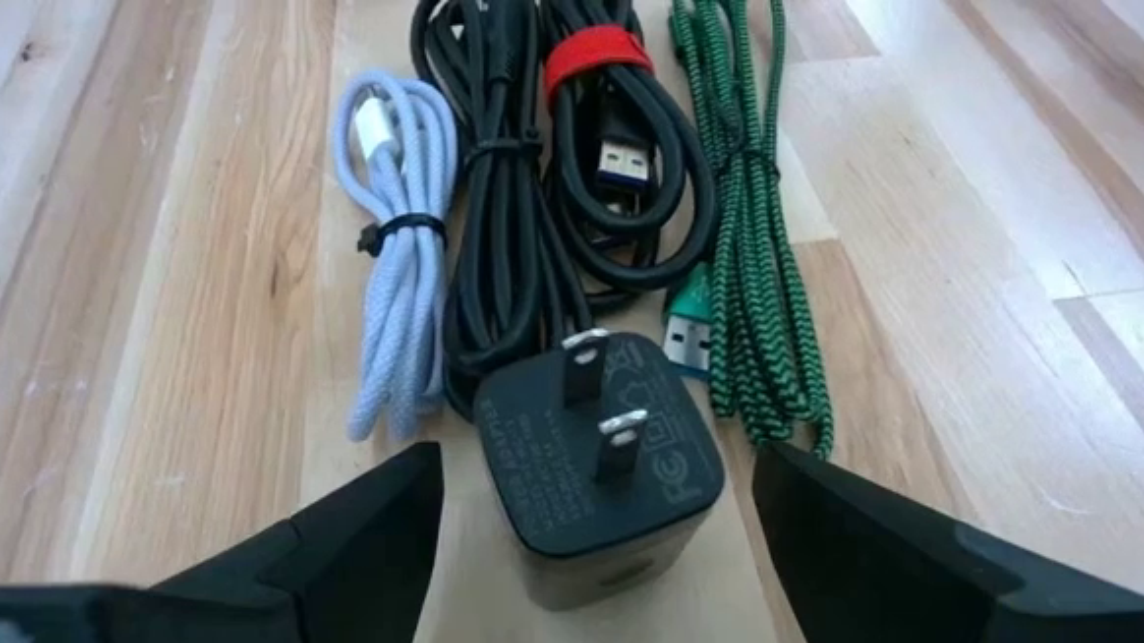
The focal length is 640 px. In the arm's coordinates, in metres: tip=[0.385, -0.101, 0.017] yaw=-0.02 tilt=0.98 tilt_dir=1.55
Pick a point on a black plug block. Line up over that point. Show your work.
Black plug block: pixel (557, 449)
Going straight down, the gripper lands at: (605, 471)
Error right in the picture ~ -0.009 m
Error up in the picture ~ -0.003 m
Picture right, in the arm's axes = (cos(yaw), sin(yaw)) = (cos(-0.02), sin(-0.02)) = (1.000, -0.020)
Picture up, in the arm's axes = (-sin(yaw), cos(yaw)) = (0.020, 1.000)
Move = error right * picture right + error up * picture up = -0.009 * (1.000, -0.020) + (-0.003) * (0.020, 1.000) = (-0.009, -0.003) m
New position = tip + move = (0.385, -0.101) + (-0.009, -0.003) = (0.376, -0.104) m
Length of the move = sqrt((-0.009)**2 + (-0.003)**2) = 0.009 m
Lined up before moving (within 0.02 m)? 0.009 < 0.02, so yes
